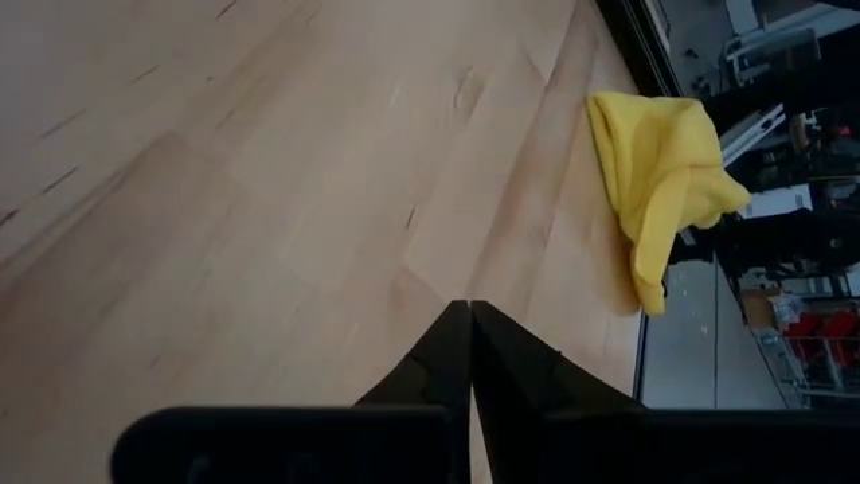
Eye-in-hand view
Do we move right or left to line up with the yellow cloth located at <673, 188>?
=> That's right.
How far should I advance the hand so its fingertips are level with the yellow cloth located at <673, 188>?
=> Approximately 23.2 cm.
